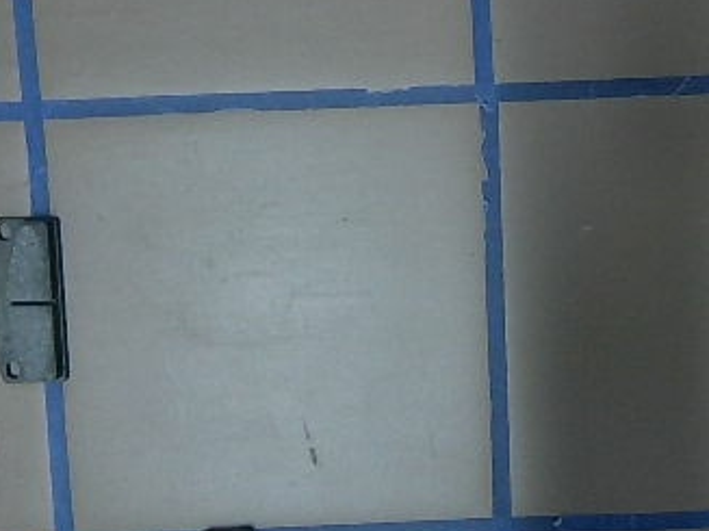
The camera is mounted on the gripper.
Query: Give the depth of point x=400, y=475 relative to the camera.
Result: 566 mm
Query: Give the depth of point x=226, y=354 relative to the camera.
Result: 563 mm
Query: Give the depth of point x=289, y=421 relative to the camera.
Result: 567 mm
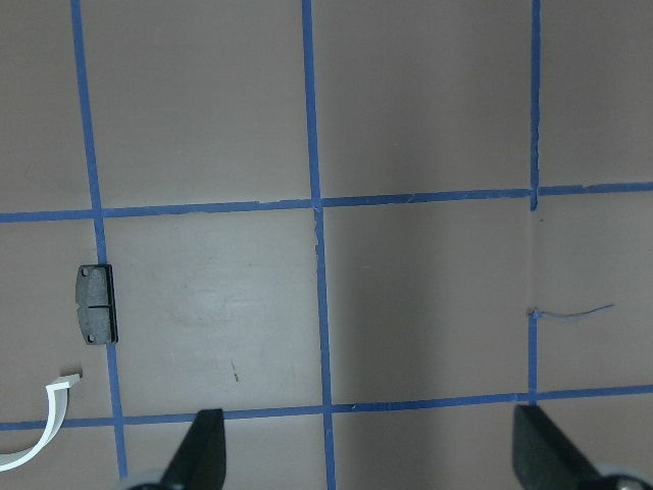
Query: Give the depth of point x=423, y=331 relative to the camera.
Result: 543 mm
Query: Give the depth of point x=64, y=43 relative to the camera.
Result: 494 mm
Query: Give the depth of point x=368, y=159 relative to the camera.
Result: 518 mm
